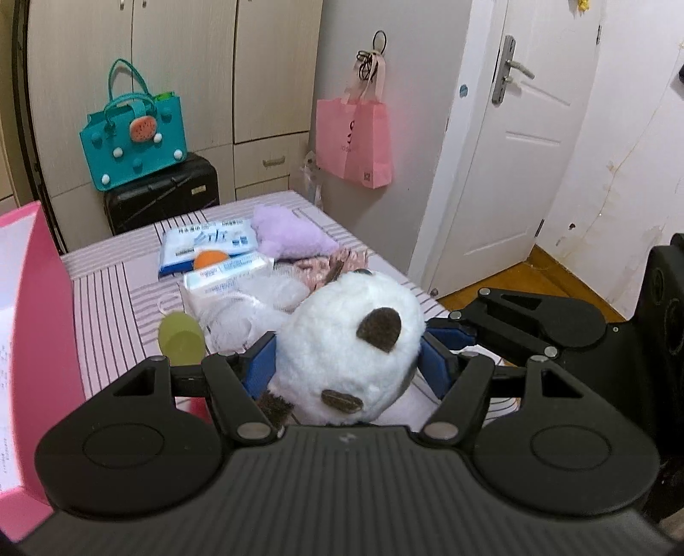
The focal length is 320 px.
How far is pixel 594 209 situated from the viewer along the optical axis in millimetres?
1210

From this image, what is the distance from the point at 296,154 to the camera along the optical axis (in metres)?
1.287

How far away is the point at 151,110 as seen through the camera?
0.658 meters

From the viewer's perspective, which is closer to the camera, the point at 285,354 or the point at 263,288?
the point at 285,354

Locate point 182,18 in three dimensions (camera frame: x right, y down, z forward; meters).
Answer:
(-0.498, -0.753, 0.661)

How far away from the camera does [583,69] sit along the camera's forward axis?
0.881 m

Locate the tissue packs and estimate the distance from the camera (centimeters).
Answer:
(205, 243), 33.1 centimeters

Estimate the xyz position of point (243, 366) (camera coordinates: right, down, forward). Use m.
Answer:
(-0.037, 0.038, 0.109)

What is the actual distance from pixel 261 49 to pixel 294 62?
15.1 cm

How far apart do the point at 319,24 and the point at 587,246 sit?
1.624 metres

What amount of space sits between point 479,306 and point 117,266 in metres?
0.373

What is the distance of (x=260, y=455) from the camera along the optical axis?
0.161 feet

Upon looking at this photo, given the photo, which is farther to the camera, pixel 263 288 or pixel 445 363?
pixel 263 288

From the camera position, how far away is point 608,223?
1.165m

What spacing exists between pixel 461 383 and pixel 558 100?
4.408 ft

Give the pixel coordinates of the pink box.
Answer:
(30, 342)

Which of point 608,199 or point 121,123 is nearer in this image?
point 121,123

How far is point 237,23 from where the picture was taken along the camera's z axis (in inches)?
30.91

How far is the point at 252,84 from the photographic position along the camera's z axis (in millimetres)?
971
